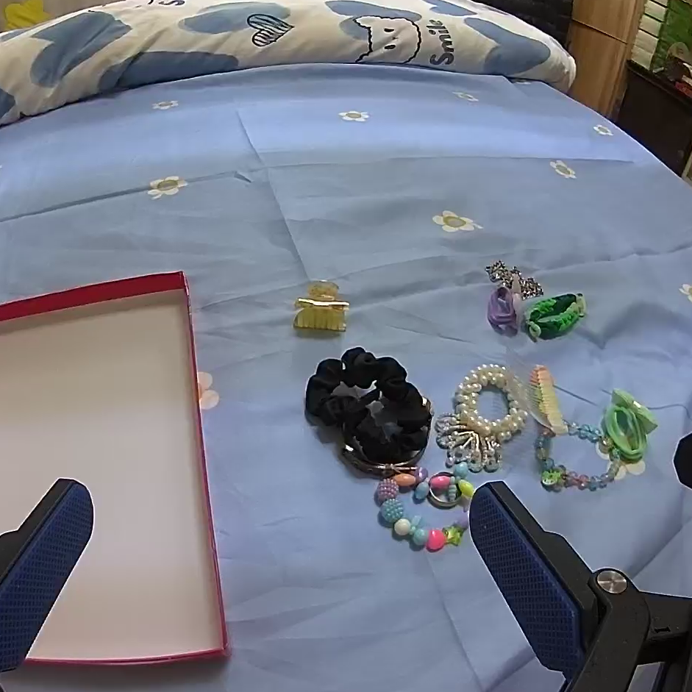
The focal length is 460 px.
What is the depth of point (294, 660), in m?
0.190
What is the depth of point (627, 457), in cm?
25.4
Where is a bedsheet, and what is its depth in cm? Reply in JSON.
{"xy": [377, 689], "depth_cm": 17.5}
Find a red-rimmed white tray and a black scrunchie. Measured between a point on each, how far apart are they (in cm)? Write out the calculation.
Red-rimmed white tray: pixel (75, 384), depth ≈ 31.5 cm
Black scrunchie: pixel (340, 410), depth ≈ 27.8 cm
Offset in the image plane ≈ 19.1 cm
Depth offset = 31.5 - 27.8 = 3.7 cm
Total distance = √(offset in the image plane² + depth offset²) = √(19.1² + 3.7²) = 19.5 cm
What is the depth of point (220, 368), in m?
0.327
